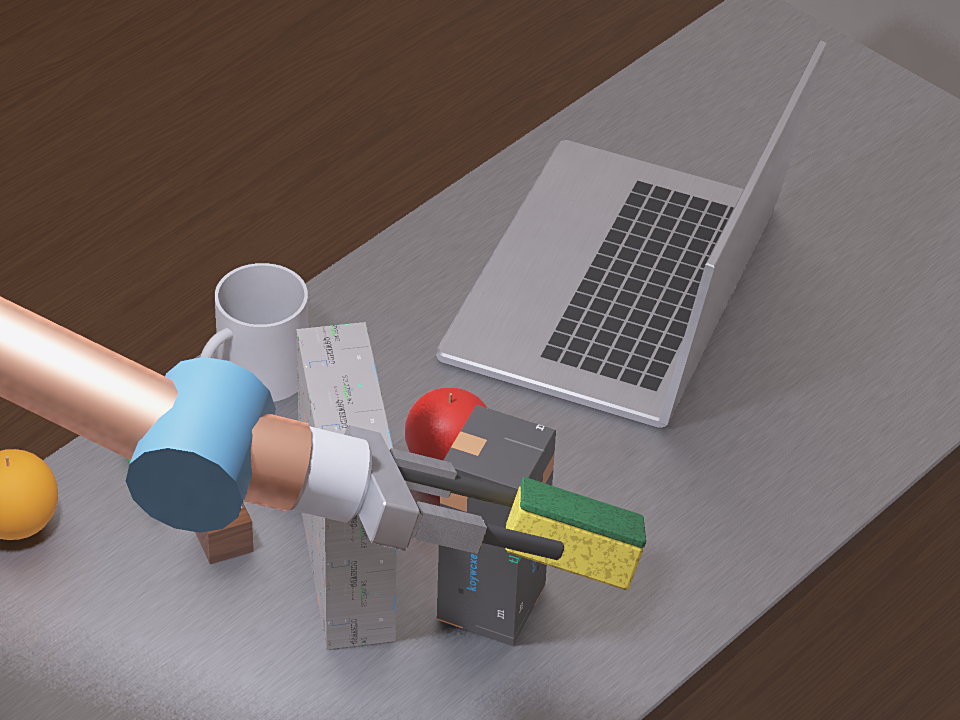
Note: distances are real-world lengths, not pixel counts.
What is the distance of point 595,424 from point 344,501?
57.1 cm

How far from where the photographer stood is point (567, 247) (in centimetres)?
266.8

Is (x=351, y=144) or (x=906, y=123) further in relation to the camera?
(x=351, y=144)

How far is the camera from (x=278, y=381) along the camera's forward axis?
2.513 metres

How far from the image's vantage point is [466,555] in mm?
2283

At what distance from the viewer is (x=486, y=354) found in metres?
2.562

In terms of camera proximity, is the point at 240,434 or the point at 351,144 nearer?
the point at 240,434

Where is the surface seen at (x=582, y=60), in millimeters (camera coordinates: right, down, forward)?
(149, -435, 4122)

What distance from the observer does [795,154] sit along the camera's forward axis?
9.158ft

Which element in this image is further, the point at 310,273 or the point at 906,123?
the point at 310,273

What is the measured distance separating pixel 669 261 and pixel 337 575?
0.555m

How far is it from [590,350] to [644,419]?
0.092 metres

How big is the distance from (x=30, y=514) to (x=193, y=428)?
0.471 meters

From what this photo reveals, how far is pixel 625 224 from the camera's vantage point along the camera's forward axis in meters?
2.691

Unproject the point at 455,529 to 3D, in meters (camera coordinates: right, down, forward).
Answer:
(-0.017, 0.118, 1.975)

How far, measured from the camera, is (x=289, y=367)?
8.231 ft

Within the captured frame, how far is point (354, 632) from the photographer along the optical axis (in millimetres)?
2319

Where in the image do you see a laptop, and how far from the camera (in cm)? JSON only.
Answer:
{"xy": [619, 274], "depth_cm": 264.3}

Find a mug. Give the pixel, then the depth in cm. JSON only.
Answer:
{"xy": [261, 324], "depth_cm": 256.8}
